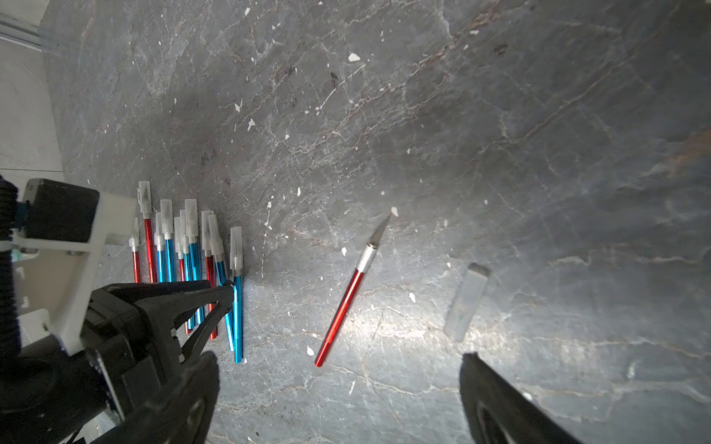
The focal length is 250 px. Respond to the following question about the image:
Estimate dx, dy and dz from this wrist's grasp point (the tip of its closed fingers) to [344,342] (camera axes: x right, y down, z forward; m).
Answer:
(0.002, 0.042, 0.111)

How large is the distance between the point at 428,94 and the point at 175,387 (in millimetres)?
177

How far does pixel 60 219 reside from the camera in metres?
0.13

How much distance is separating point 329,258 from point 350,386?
10.2 cm

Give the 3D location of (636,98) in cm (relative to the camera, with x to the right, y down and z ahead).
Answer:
(13.2, -5.2, 11.2)

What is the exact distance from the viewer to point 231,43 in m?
0.23

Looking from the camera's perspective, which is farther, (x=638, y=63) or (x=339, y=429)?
(x=339, y=429)

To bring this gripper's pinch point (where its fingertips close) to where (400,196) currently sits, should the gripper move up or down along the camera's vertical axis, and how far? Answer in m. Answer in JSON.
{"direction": "up", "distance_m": 0.067}

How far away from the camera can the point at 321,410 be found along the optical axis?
228 mm

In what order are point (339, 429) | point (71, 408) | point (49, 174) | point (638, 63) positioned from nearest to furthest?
point (638, 63) → point (71, 408) → point (339, 429) → point (49, 174)

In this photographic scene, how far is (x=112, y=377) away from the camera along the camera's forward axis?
14.5 centimetres

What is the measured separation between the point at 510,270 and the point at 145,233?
42.6 cm

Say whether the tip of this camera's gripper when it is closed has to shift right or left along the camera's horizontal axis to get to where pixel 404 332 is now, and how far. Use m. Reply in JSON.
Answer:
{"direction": "right", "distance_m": 0.044}

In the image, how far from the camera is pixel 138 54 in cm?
32.2

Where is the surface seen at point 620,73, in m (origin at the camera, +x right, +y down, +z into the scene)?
(0.127, -0.063, 0.114)

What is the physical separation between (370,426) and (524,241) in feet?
0.58

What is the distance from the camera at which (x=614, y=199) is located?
0.12 meters

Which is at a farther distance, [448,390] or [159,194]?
[159,194]

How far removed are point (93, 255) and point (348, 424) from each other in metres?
0.22

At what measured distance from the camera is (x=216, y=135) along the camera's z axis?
0.26 metres

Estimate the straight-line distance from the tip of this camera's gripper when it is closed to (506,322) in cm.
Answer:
11.0

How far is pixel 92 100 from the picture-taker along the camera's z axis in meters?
0.41

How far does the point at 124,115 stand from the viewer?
1.181ft

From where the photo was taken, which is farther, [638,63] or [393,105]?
[393,105]

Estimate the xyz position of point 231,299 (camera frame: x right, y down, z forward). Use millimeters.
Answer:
(-107, 70, 241)

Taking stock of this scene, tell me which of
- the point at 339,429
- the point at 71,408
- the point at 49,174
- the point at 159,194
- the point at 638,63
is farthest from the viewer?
the point at 49,174

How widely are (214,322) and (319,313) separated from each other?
9.0 cm
